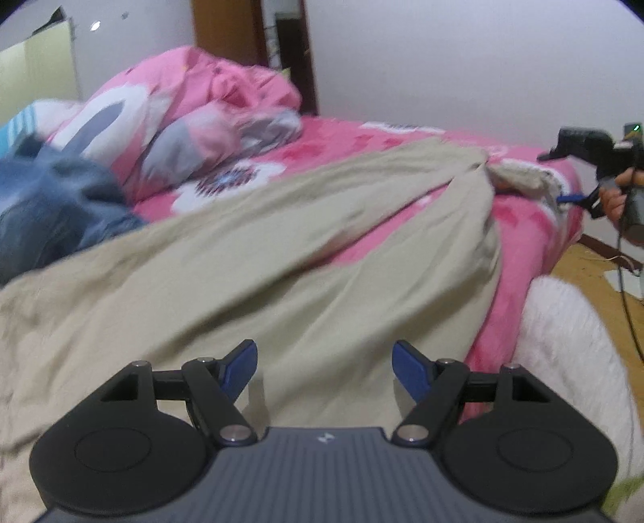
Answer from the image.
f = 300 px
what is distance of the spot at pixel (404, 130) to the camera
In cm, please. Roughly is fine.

It's roughly 77 centimeters from the lens.

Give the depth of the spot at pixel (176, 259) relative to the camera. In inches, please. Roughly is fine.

Its depth is about 12 inches.

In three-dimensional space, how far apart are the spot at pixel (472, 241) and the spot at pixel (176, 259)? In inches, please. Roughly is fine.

About 12 inches.

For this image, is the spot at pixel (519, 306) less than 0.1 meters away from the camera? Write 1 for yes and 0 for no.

0

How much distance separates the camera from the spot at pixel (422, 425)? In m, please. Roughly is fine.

The depth is 0.06 meters.

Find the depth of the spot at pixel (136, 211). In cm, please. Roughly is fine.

Roughly 52 centimeters.

